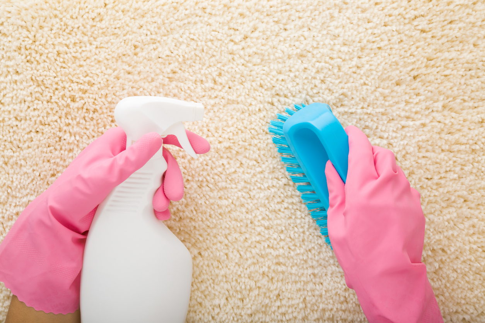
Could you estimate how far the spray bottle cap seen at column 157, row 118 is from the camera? 32.2 cm.
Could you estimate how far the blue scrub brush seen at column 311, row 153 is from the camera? 39.1 cm.
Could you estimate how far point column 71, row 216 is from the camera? 32.3 cm.
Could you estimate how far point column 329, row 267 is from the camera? 40.3 cm.
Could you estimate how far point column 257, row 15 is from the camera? 40.5 cm.
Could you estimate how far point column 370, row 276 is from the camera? 32.8 cm.
